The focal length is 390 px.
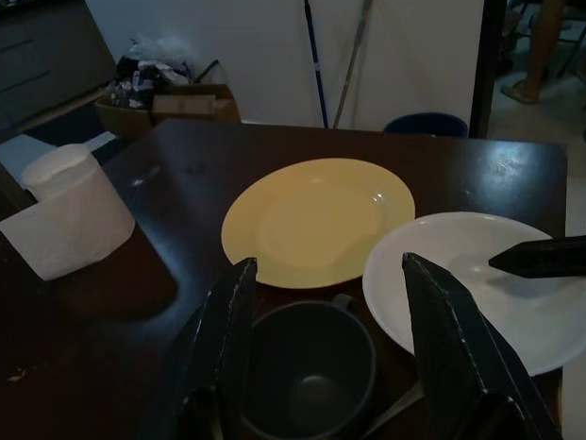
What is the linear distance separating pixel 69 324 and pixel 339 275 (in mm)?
280

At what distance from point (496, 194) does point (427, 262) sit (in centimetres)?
37.6

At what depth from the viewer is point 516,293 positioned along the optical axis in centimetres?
30.3

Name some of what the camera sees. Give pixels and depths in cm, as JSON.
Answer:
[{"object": "cup", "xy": [308, 377], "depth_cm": 29.1}]

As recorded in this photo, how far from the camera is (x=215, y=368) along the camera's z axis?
2.63 inches

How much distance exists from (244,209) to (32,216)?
226 mm

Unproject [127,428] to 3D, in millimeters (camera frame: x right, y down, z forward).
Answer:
(-128, 162, 297)

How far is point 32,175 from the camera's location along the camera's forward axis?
1.383 ft

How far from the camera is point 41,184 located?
1.347 ft

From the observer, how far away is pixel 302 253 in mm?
402

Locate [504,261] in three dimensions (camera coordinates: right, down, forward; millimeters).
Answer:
(167, 32, 301)

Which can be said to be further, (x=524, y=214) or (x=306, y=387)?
(x=524, y=214)

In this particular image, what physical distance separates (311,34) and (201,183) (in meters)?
1.091

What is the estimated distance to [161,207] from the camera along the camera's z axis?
0.526m

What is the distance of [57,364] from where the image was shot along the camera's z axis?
14.05 inches

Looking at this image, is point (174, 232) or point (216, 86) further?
point (216, 86)

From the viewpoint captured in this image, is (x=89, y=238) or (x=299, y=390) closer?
(x=299, y=390)

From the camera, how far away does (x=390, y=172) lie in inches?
19.20
